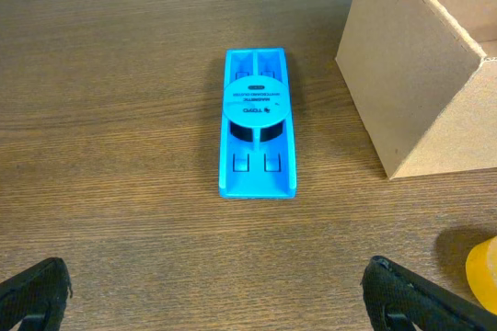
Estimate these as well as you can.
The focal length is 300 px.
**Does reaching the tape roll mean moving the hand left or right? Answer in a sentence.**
Pretty sure it's right.

